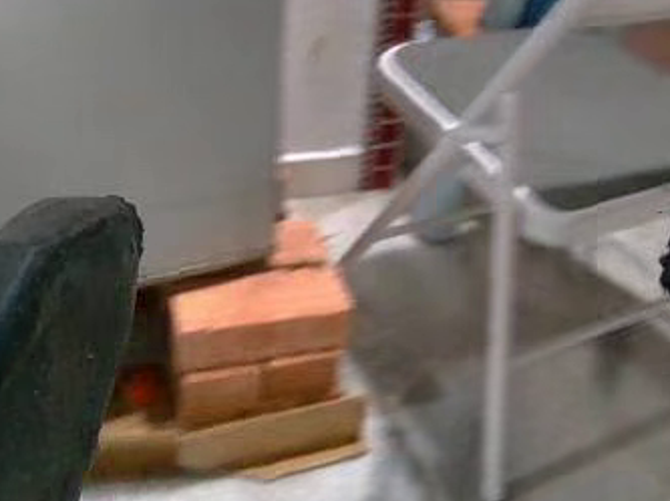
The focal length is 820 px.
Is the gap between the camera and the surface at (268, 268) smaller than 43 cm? No.
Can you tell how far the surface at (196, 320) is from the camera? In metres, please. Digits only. 0.903
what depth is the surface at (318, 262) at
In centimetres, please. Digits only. 98.8
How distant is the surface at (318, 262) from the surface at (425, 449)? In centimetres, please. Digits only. 26.5
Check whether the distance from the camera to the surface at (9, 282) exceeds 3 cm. Yes.
